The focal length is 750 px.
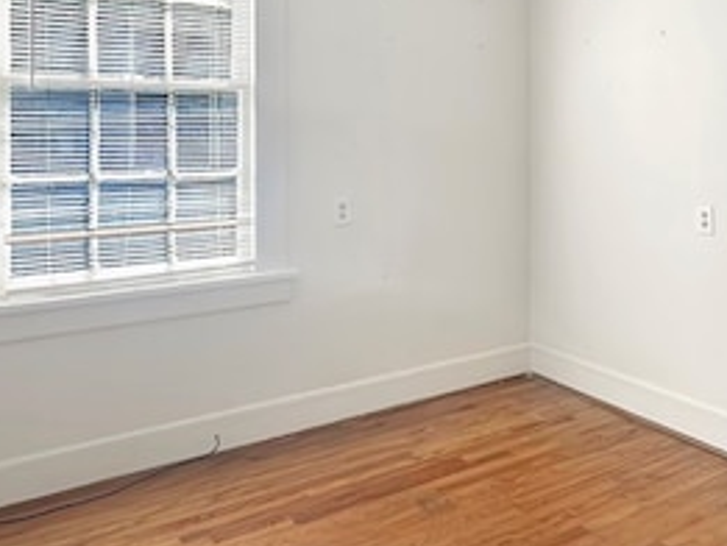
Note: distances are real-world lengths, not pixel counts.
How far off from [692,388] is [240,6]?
2.64m

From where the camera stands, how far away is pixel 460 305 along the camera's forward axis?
4106 millimetres

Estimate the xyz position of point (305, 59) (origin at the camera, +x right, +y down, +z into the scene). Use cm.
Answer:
(-24, -100, 354)

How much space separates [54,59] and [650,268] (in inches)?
104

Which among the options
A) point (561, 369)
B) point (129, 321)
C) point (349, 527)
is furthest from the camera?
point (561, 369)

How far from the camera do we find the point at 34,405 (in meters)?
3.31

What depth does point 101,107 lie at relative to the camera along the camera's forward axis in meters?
3.27

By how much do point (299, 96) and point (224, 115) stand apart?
1.09 feet

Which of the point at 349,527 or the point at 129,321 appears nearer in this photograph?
the point at 349,527

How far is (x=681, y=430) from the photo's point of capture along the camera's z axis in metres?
3.29

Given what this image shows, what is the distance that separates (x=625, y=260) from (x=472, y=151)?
1032mm

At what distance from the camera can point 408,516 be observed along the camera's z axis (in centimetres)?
289

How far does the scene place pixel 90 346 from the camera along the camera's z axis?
335 centimetres

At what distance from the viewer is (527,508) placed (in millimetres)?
2845

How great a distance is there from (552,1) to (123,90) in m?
2.15

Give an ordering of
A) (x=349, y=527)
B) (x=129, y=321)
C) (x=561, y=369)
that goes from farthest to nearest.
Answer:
1. (x=561, y=369)
2. (x=129, y=321)
3. (x=349, y=527)

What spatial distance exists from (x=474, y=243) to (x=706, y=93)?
1.55m

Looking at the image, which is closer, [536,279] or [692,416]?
[692,416]

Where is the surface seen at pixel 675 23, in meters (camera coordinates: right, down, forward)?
(1.41, -1.13, 3.08)

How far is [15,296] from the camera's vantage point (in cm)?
325

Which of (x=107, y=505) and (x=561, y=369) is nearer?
(x=107, y=505)

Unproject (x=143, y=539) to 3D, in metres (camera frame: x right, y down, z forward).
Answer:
(-0.68, 0.87, 2.97)

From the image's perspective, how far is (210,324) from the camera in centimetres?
354
